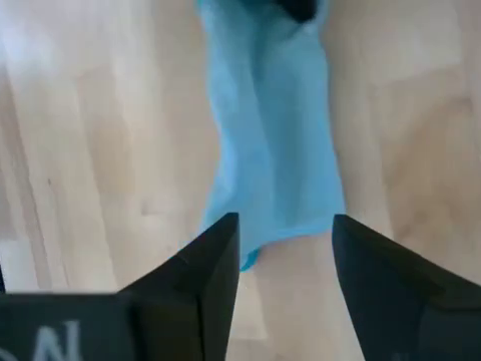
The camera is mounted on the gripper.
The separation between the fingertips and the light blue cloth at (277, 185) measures 88 millimeters.
